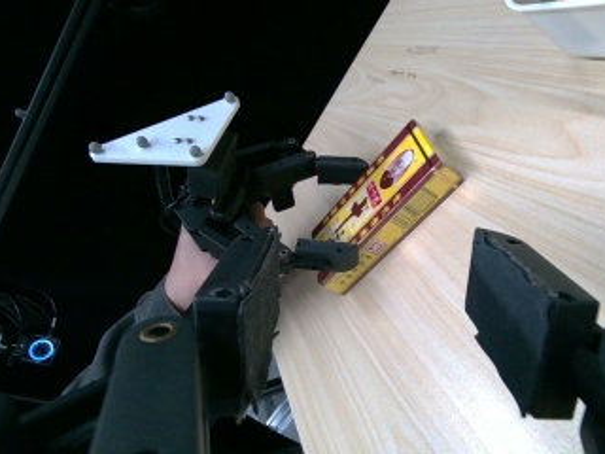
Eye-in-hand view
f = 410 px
- Camera-to-spot at column 267, row 87 range in cm? Reply in plain English.
- 100.9 centimeters from the camera.
- Which is the far one, the spot at column 339, row 424 or the spot at column 161, row 246? Reply in plain English.
- Farther: the spot at column 161, row 246
- Check which of the spot at column 594, row 261 and the spot at column 280, row 148 is farther from the camera. Reply in plain English.
- The farther one is the spot at column 280, row 148.
- What is the Euclidean distance between the spot at column 161, row 246 and the spot at column 339, row 424 in cm? Reply in plain English.
- 95.7 centimeters or so.
- Camera-to-spot at column 416, row 419 range in cm? Reply in plain English.
- Depth: 20.4 centimeters.
- What is the distance between the spot at column 267, row 87 and the spot at column 42, row 63, measured point to point in cm? Reply in plain English.
- The distance is about 46.1 centimeters.
- The spot at column 594, row 261 is how far from the spot at column 416, row 419 in cm? Reply in plain English.
- My estimate is 11.3 centimeters.
